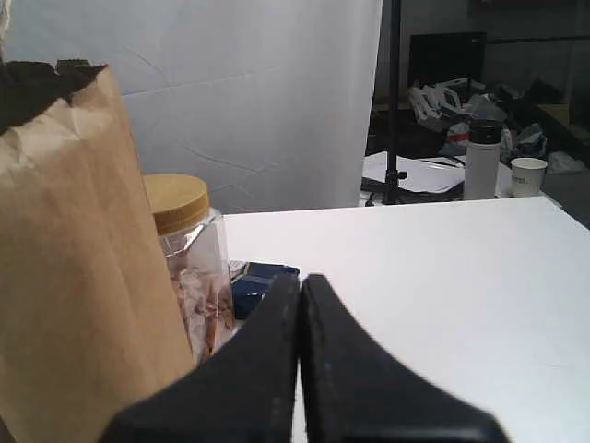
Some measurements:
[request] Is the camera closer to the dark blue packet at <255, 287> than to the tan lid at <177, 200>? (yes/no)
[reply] no
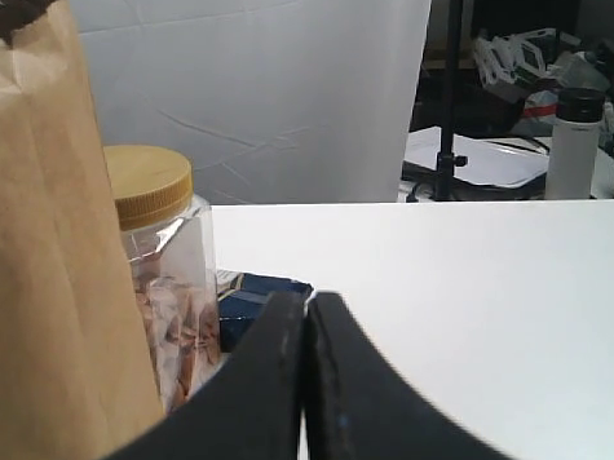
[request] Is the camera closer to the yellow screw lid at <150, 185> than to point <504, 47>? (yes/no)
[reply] yes
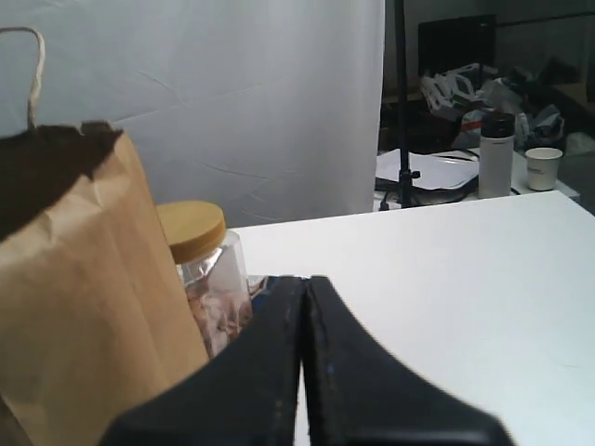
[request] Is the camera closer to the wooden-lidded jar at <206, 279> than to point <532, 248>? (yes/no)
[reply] yes
